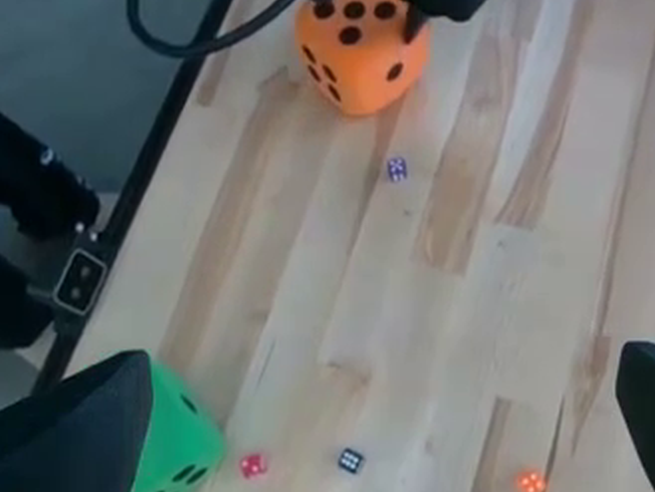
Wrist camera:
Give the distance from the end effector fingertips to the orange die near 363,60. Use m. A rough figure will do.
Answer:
Approx. 0.41 m
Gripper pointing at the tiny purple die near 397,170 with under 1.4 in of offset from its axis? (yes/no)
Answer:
No
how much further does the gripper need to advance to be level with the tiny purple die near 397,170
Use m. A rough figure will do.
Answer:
Approx. 0.42 m
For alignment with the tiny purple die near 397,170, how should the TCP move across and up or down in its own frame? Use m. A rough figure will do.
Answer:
Right by 0.04 m, down by 0.05 m
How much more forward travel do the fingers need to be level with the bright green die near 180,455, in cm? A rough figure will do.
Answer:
Approx. 25 cm
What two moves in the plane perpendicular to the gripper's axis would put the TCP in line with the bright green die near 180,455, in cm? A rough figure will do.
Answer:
Left by 11 cm, down by 20 cm
